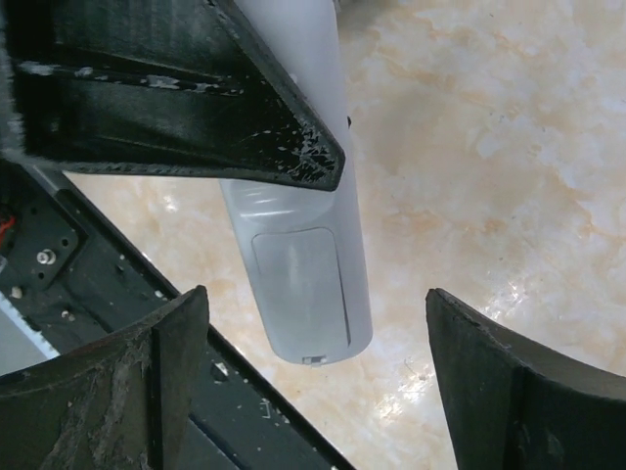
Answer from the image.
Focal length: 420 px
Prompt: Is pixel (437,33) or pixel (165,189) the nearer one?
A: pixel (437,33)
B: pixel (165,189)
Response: A

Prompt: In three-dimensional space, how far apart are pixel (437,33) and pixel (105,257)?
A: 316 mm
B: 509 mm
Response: A

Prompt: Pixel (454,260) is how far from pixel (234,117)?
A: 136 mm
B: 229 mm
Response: B

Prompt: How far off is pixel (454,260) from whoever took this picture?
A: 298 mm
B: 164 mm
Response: A

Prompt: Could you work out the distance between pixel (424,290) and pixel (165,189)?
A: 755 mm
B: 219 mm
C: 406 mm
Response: B

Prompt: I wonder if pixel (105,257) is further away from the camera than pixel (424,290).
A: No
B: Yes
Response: B

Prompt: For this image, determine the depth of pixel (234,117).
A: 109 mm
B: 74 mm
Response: A

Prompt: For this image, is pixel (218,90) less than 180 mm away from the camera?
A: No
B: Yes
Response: B

